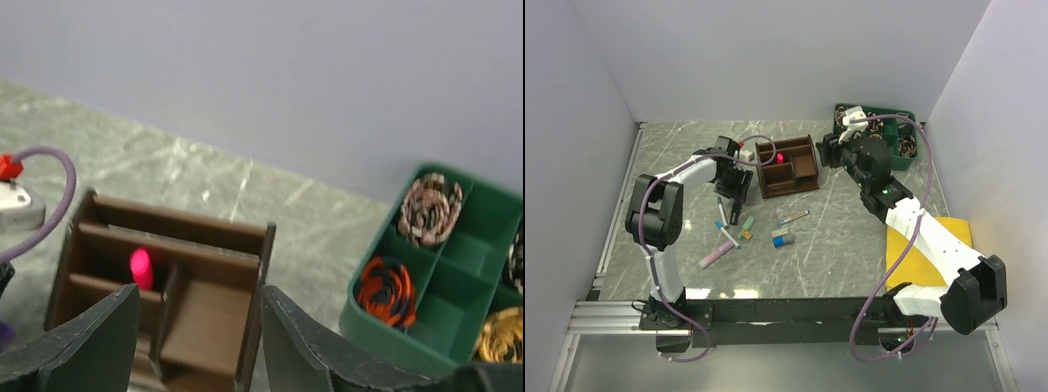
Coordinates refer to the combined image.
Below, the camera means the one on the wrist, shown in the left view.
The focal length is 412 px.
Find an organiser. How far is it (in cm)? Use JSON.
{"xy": [185, 330], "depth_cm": 36.7}
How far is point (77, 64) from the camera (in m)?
0.638
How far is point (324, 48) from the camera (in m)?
0.444
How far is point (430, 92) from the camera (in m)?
0.428
